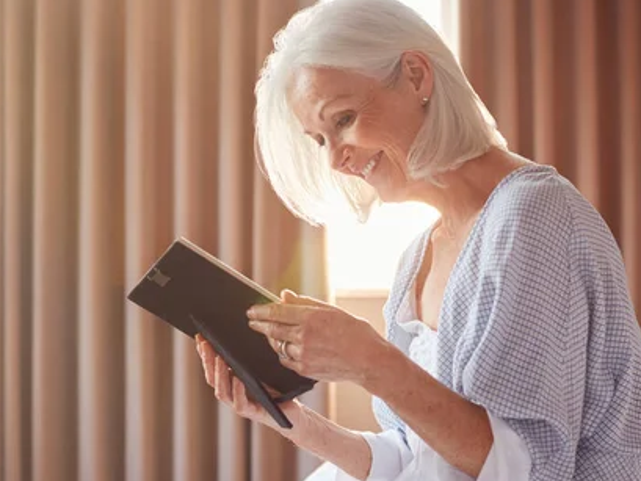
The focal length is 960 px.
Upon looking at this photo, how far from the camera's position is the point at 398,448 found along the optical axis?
144 centimetres

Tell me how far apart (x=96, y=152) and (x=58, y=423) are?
770 mm

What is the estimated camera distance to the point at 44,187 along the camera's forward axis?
2703mm

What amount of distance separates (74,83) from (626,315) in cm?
204

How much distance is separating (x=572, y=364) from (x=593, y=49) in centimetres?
195

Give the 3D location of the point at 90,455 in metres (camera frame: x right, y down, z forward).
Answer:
(-0.64, 0.60, 2.69)

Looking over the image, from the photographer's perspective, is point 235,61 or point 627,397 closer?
point 627,397

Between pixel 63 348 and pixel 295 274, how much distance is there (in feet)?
2.26

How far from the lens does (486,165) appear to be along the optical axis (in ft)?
4.35

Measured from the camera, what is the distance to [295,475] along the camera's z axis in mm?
2770

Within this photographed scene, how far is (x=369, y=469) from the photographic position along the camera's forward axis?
56.0 inches

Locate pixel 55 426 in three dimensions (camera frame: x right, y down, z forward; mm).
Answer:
(-743, 523, 2707)

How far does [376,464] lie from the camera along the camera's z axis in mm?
1404

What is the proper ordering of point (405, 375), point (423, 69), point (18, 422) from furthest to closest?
point (18, 422) > point (423, 69) > point (405, 375)

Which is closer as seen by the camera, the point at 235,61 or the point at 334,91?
the point at 334,91

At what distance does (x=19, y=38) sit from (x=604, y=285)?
207 centimetres

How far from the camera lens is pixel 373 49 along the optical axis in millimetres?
1307

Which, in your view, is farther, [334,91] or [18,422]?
[18,422]

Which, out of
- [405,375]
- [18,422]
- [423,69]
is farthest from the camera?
[18,422]

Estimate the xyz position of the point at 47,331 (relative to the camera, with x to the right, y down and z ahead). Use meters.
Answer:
(-0.76, 0.25, 2.70)

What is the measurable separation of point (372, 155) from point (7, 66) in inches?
65.5

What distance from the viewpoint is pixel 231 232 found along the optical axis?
272cm

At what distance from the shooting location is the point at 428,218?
3111 millimetres
